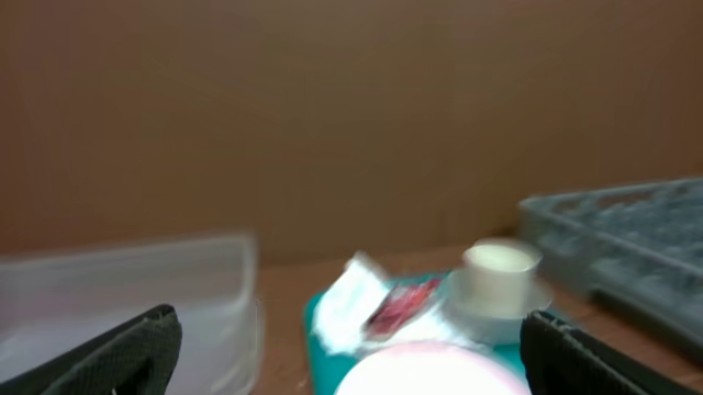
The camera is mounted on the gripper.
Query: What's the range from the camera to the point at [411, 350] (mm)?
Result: 373 mm
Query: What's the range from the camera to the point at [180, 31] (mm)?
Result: 522 mm
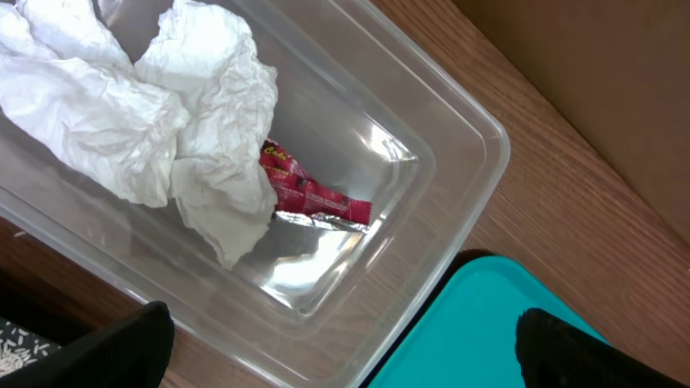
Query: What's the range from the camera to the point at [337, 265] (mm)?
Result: 293 mm
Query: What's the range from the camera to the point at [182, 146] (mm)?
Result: 240 mm
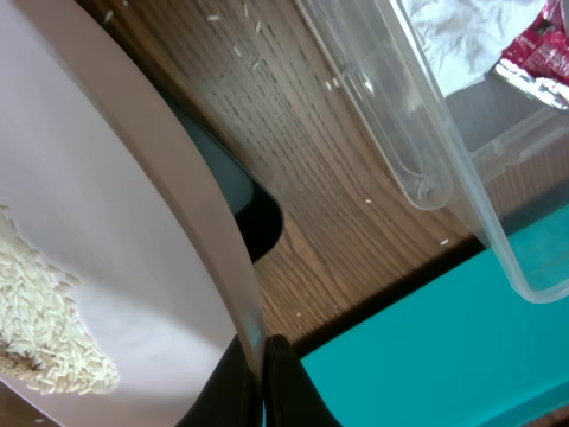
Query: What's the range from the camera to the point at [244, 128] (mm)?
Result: 224 mm
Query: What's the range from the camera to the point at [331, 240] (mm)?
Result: 282 mm
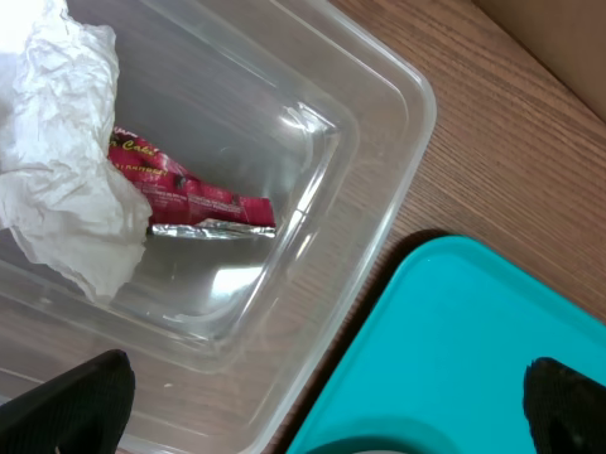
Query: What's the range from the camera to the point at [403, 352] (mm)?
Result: 296 mm
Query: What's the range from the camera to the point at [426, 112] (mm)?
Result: 165 mm
